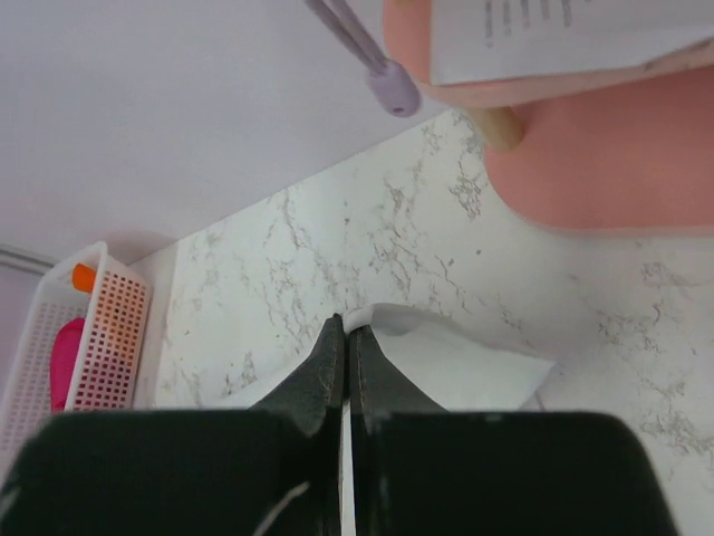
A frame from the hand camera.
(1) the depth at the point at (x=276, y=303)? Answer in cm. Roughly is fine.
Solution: Looks like 53 centimetres.
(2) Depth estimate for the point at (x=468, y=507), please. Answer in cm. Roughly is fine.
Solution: 3 centimetres or so.
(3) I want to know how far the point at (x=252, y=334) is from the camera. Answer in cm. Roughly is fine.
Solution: Around 54 centimetres.
